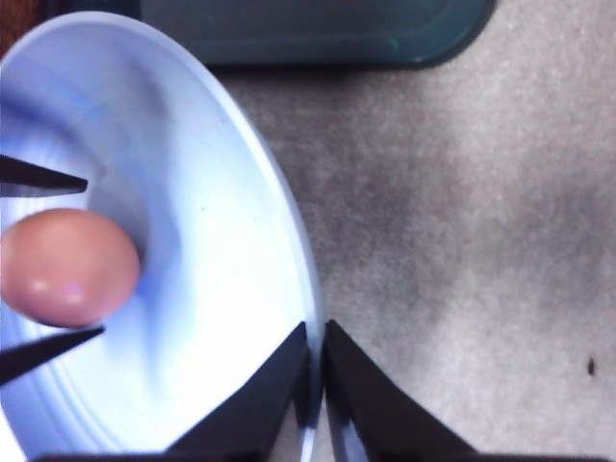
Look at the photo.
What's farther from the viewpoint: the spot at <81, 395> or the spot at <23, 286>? the spot at <81, 395>
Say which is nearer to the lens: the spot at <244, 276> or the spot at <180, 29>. the spot at <244, 276>
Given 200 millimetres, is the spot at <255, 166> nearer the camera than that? yes
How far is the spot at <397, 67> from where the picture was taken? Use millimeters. 159 millimetres
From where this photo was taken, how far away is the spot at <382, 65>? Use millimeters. 160 millimetres
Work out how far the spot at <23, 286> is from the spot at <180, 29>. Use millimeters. 135 millimetres
